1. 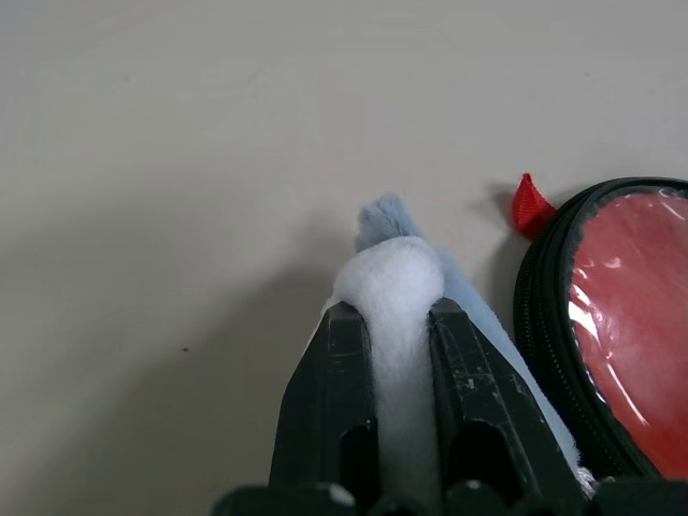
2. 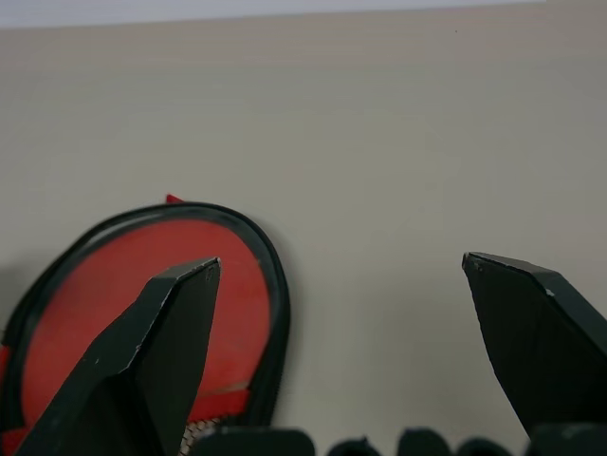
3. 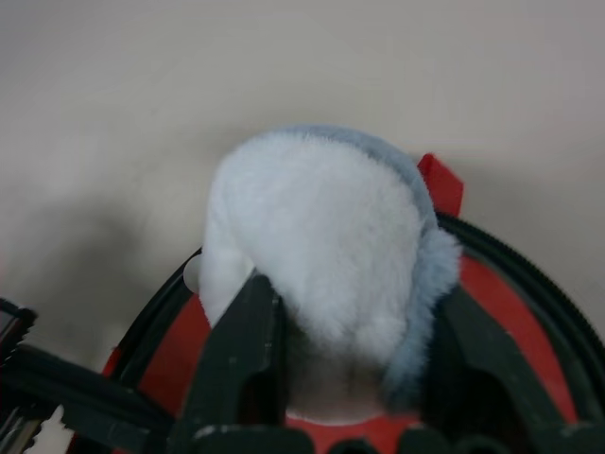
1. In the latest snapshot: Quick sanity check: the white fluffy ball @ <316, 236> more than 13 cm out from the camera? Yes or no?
no
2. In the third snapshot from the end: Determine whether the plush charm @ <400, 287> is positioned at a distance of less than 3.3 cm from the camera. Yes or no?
no
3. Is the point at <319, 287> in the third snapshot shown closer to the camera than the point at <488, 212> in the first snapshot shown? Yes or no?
yes
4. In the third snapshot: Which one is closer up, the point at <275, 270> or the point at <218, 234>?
the point at <275, 270>
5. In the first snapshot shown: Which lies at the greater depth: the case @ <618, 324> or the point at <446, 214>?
the point at <446, 214>
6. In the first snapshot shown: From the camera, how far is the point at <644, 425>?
~13.4 cm
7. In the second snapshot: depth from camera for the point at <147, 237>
~25.6 cm
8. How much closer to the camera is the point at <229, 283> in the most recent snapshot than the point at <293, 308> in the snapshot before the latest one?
12.6 cm
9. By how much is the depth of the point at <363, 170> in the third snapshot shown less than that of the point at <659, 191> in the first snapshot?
10.7 cm
